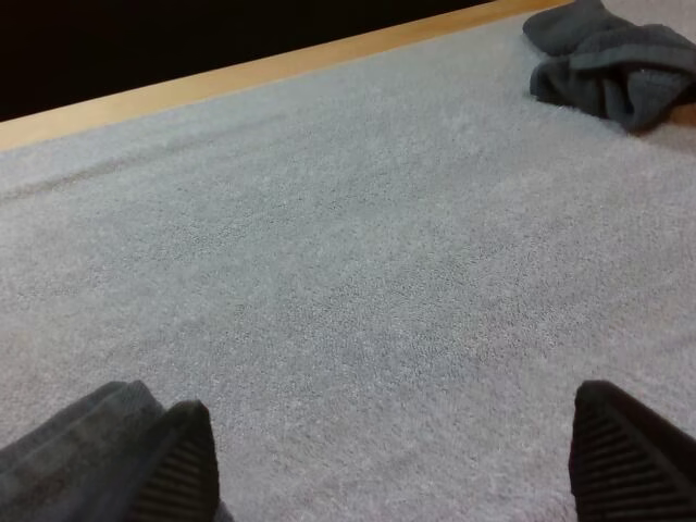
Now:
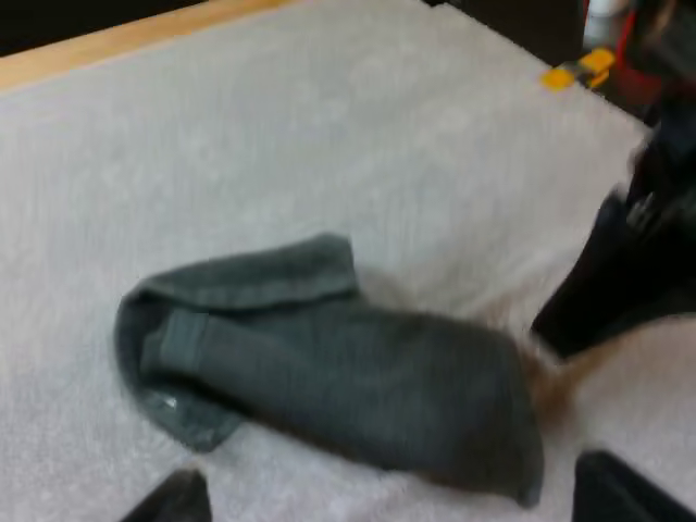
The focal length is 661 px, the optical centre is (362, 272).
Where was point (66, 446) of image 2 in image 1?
[309, 370]
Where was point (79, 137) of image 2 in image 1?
[352, 120]
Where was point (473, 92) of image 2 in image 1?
out of view
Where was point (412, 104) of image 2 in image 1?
out of view
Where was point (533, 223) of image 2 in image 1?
out of view
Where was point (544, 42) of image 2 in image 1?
out of view
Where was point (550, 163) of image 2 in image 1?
out of view
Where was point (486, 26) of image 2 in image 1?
out of view
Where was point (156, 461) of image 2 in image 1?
[393, 398]
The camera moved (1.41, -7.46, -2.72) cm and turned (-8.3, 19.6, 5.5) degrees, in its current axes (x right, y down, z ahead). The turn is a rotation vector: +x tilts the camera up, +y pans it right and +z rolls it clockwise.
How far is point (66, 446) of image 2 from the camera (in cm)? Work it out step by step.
Same point in image 1: (309, 370)
Lens distortion: small
Without the rotation = (309, 370) rotated by (8.3, -19.6, -5.5) degrees = (73, 294)
Parallax in y = 294 - 446 = -152 px
Pixels from centre = 294 - 272 = 22 px
Depth = (focal length * move down - pixels from centre * move ahead) / parallax = (661 * (-7.46) - 22 * (-2.72)) / (-152) = (-4931.06 - (-59.84)) / (-152) = -4871.22 / (-152) = 32.0 cm
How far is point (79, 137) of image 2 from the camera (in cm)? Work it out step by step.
Same point in image 1: (352, 120)
Lens distortion: small
Without the rotation = (352, 120) rotated by (8.3, -19.6, -5.5) degrees = (87, 12)
Parallax in y = 12 - 137 = -125 px
Pixels from centre = 12 - 272 = -260 px
Depth = (focal length * move down - pixels from centre * move ahead) / parallax = (661 * (-7.46) - (-260) * (-2.72)) / (-125) = (-4931.06 - 707.2) / (-125) = -5638.26 / (-125) = 45.1 cm
